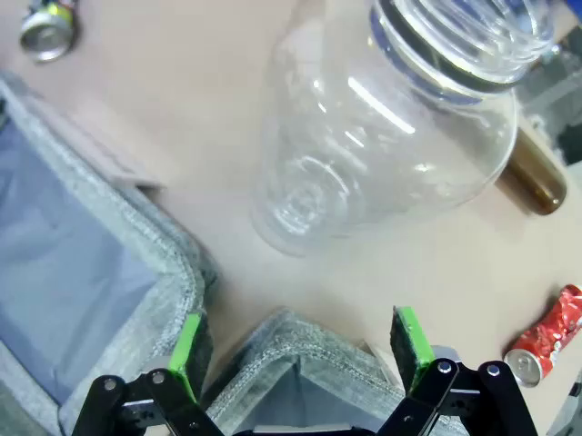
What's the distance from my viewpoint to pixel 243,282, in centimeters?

24.8 centimeters

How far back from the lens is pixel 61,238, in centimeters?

22.1 centimeters

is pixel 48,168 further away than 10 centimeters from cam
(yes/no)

Yes

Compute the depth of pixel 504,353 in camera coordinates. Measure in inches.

10.7 inches

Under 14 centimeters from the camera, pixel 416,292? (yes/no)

No

